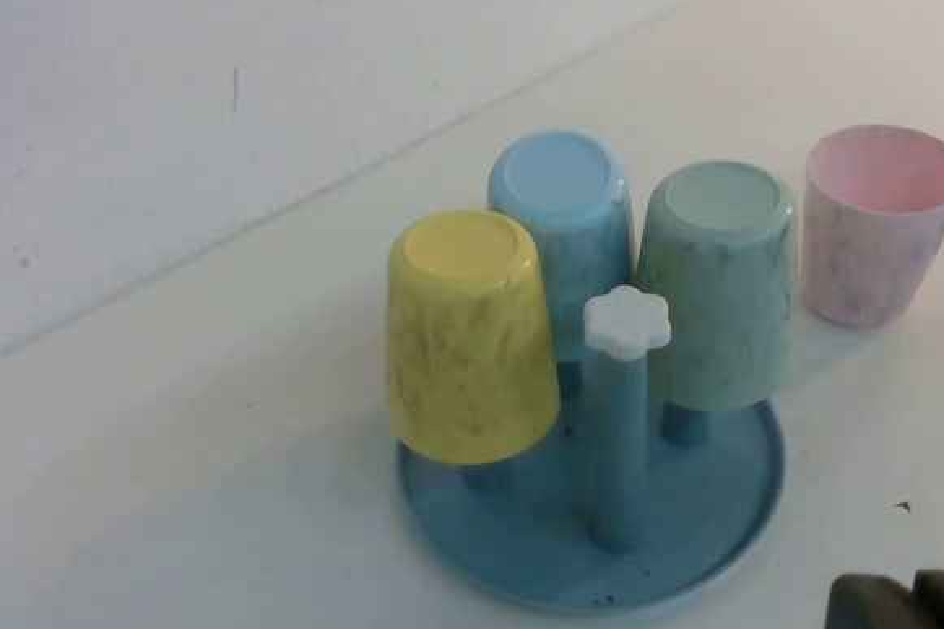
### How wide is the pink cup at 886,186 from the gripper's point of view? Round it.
~7 centimetres

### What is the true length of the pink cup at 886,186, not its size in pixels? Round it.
~11 centimetres

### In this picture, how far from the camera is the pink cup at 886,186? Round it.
~53 centimetres

